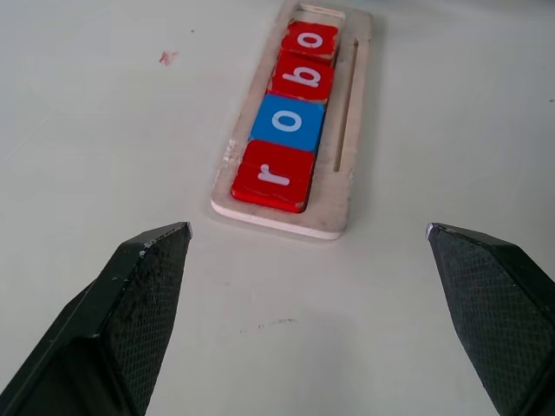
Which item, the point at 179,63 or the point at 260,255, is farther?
the point at 179,63

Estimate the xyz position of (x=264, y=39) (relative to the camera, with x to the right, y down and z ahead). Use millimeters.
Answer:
(-8, -96, 193)

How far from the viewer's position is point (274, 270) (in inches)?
5.21

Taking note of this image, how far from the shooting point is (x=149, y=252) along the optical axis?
7.1 centimetres

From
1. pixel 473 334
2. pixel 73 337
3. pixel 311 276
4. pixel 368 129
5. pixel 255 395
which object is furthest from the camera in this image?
pixel 368 129

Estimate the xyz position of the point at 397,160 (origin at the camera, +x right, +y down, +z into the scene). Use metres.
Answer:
(0.058, -0.023, 0.165)

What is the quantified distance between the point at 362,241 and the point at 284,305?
0.139 feet

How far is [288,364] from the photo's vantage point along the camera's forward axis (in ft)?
0.381

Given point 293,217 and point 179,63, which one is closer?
point 293,217

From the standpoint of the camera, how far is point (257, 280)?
0.426 feet

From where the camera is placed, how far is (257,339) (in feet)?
0.390

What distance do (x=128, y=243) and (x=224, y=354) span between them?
0.060 m

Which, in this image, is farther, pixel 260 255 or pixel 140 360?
pixel 260 255

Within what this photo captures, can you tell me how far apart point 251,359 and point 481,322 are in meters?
0.072

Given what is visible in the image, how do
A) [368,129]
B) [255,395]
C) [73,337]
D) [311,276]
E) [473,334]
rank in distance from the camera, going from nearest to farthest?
1. [73,337]
2. [473,334]
3. [255,395]
4. [311,276]
5. [368,129]

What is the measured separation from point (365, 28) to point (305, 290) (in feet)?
0.554

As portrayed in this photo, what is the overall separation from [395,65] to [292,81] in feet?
0.227

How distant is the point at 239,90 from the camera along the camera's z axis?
172 millimetres

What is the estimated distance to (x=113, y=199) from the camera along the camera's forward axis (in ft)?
0.456

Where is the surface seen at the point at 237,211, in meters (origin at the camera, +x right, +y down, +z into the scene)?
(-0.017, 0.001, 0.140)

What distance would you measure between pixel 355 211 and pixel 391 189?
2.2cm

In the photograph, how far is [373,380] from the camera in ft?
0.382

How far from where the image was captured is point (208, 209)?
140 millimetres
